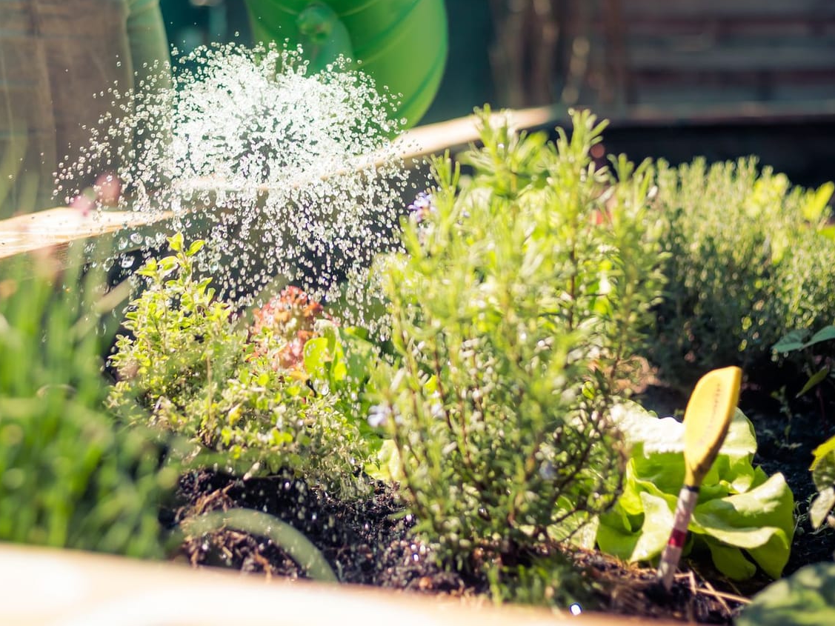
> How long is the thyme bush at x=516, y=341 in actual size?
Around 0.36 meters
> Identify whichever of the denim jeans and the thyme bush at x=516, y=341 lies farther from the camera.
The denim jeans
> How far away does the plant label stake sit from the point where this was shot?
Around 1.21 meters
